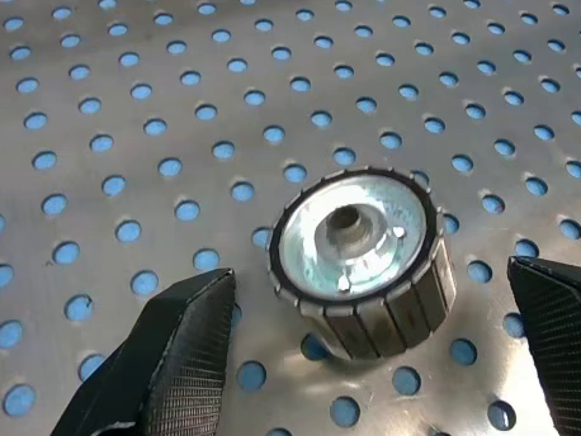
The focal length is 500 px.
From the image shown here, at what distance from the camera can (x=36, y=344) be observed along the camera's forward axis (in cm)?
12.3

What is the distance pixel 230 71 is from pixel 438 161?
0.077 m

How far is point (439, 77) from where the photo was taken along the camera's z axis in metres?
0.169

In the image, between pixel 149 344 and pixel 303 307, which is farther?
pixel 303 307

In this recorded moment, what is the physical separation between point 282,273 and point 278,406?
31 mm

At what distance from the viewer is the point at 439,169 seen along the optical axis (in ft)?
0.484

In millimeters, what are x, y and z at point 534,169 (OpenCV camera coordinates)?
(74, -15, 146)

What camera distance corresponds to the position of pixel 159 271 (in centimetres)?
13.2

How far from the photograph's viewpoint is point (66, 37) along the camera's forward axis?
0.185m

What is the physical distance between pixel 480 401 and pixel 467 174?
0.215 ft

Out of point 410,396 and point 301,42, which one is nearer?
point 410,396

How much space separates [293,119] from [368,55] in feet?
0.135

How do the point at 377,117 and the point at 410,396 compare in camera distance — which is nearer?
the point at 410,396

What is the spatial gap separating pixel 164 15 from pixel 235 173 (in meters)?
0.082

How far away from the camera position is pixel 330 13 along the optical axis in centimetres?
18.9

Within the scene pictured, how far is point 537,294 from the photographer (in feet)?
0.295

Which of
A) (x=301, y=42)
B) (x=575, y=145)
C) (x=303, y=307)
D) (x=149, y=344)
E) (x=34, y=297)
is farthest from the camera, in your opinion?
(x=301, y=42)

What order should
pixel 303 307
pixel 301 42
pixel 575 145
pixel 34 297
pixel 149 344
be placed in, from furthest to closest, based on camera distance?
pixel 301 42 → pixel 575 145 → pixel 34 297 → pixel 303 307 → pixel 149 344

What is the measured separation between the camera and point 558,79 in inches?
6.64

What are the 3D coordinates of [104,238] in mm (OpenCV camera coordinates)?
(-50, 6, 138)

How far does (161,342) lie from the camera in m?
0.073

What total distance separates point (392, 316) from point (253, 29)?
0.128m

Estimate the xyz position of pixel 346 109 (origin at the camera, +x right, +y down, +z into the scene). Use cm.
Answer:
(1.8, -3.5, 16.2)
